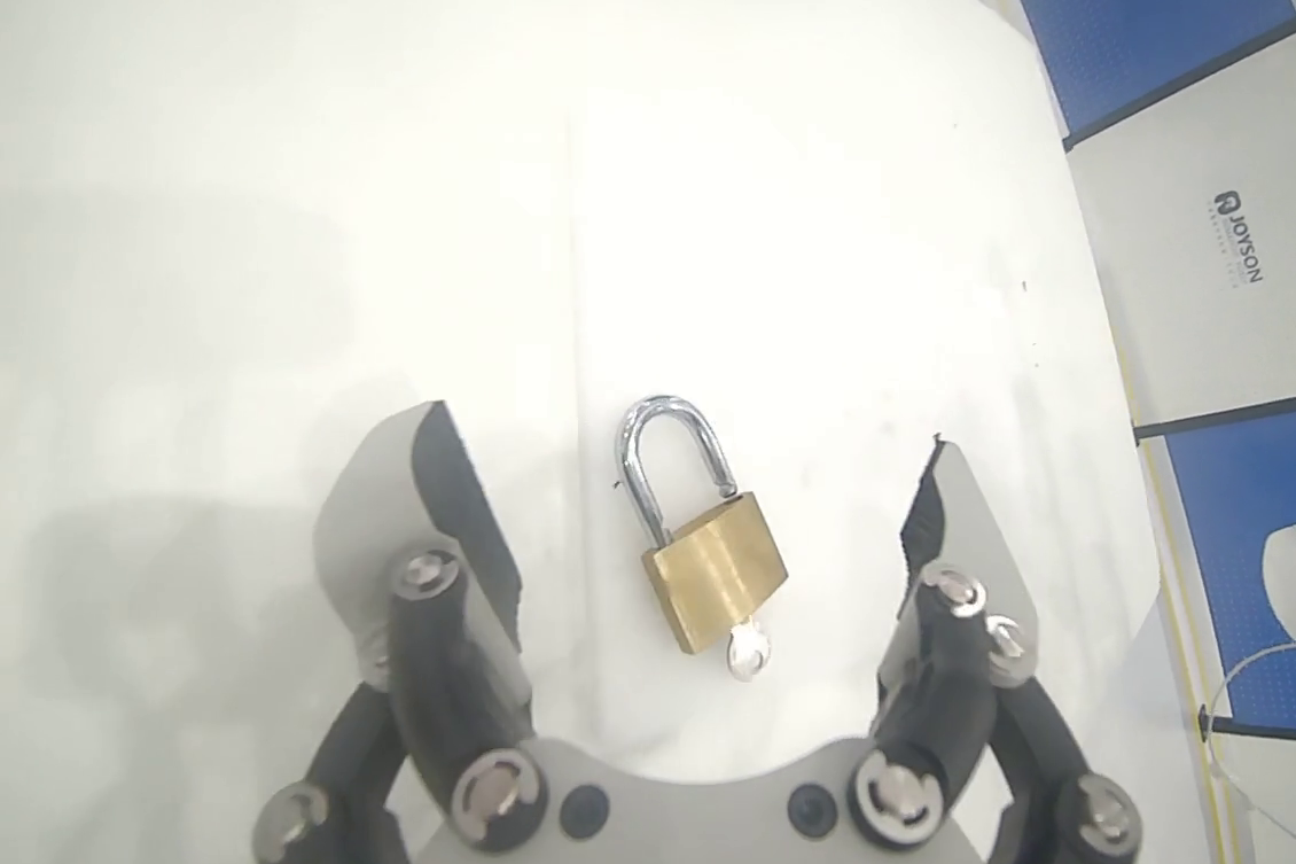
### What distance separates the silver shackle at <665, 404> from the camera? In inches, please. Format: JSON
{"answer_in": 7.1}

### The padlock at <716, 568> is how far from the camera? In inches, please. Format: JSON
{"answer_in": 6.7}

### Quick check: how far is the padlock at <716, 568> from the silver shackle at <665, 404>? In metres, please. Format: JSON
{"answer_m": 0.055}

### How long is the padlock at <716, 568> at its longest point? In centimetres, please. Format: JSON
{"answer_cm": 9.6}

